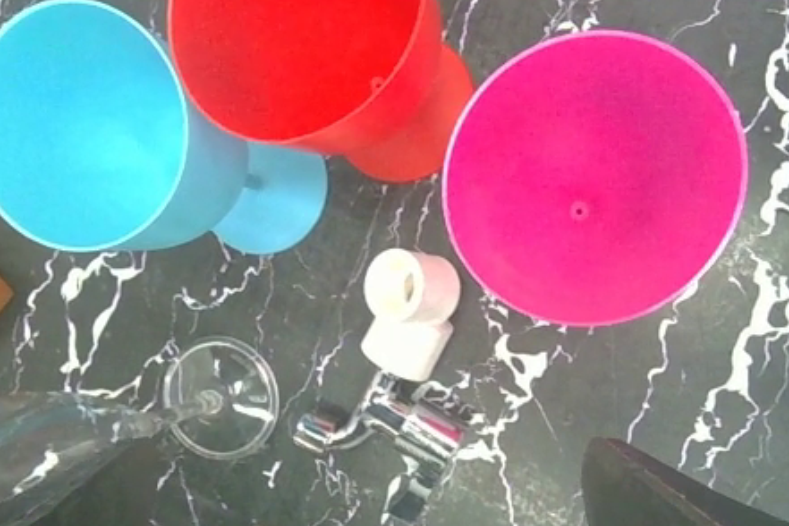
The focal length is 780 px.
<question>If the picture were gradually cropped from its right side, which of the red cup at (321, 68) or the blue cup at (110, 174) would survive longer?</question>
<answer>the blue cup</answer>
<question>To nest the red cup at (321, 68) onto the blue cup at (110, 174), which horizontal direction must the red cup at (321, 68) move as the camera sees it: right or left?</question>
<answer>left</answer>
